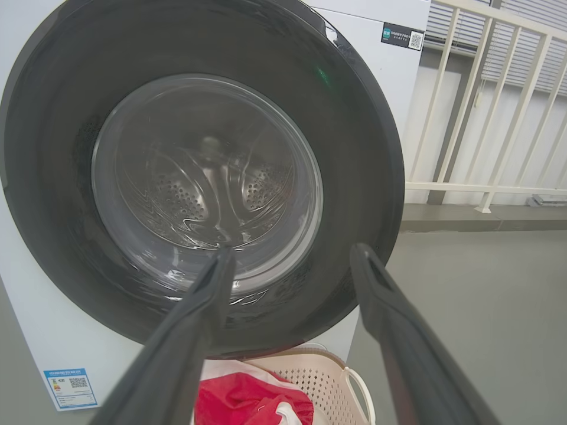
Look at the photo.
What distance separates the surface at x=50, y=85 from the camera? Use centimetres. About 32.4 centimetres.
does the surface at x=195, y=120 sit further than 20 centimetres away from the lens Yes
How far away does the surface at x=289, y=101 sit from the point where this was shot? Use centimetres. It's 35.6 centimetres away.
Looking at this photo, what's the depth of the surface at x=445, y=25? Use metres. Somewhere near 1.382 metres.
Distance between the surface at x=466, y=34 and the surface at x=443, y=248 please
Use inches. About 43.2 inches, straight-line.
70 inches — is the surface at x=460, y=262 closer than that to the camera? Yes
